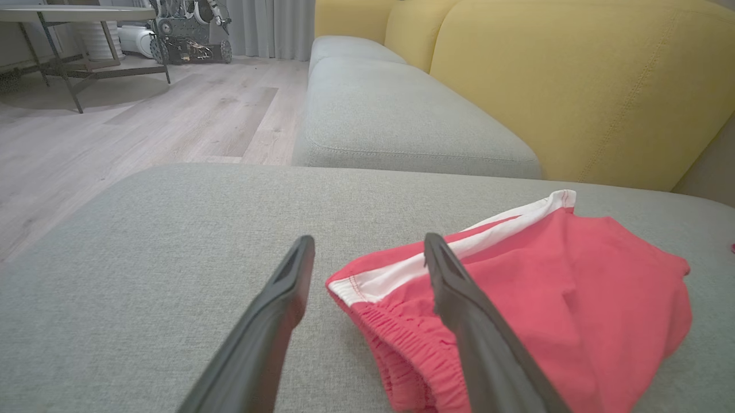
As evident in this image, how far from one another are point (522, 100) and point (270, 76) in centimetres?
230.4

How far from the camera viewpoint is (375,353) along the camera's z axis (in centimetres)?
15.7

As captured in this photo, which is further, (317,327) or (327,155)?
(327,155)

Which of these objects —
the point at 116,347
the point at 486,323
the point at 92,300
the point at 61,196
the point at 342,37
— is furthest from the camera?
the point at 342,37

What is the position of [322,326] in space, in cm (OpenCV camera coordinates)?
(-3.1, 7.4, 19.2)

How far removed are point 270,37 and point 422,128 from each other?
3.283m

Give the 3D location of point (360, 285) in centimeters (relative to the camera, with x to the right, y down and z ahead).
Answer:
(-0.4, 4.3, 18.0)

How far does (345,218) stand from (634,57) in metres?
0.630

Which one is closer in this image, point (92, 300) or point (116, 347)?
point (116, 347)

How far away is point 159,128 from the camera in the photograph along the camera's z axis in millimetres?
1325

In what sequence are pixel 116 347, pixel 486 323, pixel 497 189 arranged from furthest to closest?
pixel 497 189 → pixel 116 347 → pixel 486 323

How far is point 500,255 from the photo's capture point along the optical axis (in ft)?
0.702

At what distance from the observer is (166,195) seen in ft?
1.014

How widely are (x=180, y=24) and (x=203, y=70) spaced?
0.535m

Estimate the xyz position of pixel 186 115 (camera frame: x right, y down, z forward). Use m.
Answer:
(-0.969, -0.555, 1.486)

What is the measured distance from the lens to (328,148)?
0.553 meters

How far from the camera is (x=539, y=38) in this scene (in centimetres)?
71.2

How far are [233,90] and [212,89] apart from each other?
0.143 m

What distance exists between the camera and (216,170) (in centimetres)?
37.0

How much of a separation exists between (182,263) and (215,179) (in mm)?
149

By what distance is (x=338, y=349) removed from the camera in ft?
0.593

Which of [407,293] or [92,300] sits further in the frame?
[92,300]

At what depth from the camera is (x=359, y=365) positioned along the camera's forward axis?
0.174 metres
